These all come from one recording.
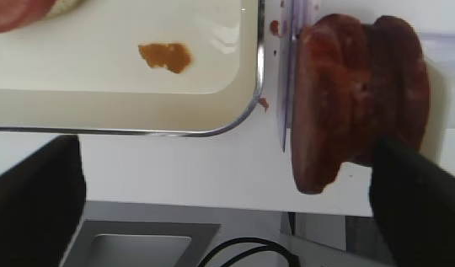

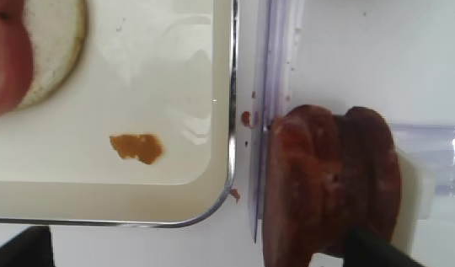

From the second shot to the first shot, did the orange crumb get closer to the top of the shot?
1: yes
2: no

1

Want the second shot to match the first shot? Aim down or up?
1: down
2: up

1

